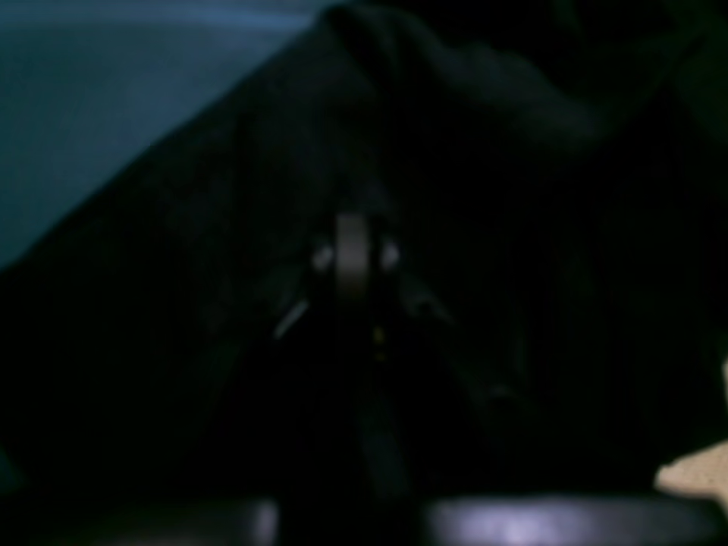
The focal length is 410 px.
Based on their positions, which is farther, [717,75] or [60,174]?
[717,75]

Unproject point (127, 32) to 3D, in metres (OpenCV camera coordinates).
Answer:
(-0.078, -0.079, 0.133)

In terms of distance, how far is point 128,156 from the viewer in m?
0.130

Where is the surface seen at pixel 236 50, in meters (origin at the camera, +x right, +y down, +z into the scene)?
(-0.045, -0.077, 0.142)

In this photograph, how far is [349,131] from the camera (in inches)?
5.17

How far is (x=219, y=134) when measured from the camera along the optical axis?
123mm

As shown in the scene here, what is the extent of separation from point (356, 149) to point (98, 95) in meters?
0.084

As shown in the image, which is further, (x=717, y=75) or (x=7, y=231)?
(x=717, y=75)

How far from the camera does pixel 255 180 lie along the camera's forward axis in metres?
0.122

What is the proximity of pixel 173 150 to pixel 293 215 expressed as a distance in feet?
0.136

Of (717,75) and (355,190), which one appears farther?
(717,75)

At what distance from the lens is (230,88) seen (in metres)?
0.137

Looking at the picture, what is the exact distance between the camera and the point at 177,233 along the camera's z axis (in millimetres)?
116

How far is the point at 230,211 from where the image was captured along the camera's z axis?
0.120 m

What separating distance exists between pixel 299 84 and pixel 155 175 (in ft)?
0.171

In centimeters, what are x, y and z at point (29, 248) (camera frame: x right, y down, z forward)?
(-10.0, -0.7, 11.9)

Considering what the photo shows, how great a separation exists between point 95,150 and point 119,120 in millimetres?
13

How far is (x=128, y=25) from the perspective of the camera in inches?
5.27

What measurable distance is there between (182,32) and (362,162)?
0.253ft

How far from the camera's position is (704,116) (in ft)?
0.544

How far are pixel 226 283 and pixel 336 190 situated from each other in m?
0.043
